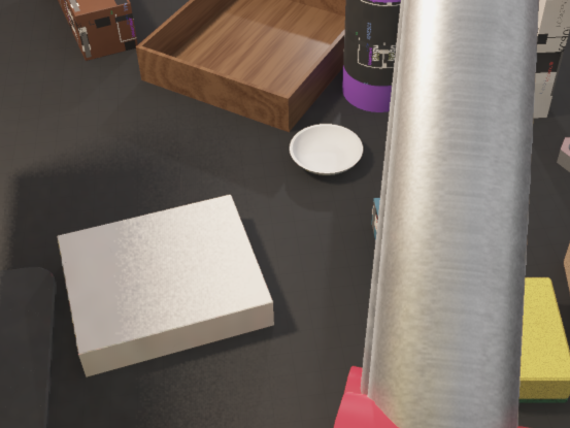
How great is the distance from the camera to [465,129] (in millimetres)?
274

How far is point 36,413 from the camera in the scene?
74.7 cm

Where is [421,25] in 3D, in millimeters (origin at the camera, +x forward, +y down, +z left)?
(293, -66, -47)

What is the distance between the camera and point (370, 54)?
0.976 m

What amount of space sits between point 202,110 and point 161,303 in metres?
0.327

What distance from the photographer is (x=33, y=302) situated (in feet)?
2.725

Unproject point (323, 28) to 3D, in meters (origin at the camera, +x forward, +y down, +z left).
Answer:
(1.155, -0.254, -0.052)

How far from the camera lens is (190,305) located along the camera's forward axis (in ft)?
2.591

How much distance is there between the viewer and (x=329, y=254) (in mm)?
878

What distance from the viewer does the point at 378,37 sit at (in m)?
0.956

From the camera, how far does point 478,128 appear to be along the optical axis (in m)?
0.274
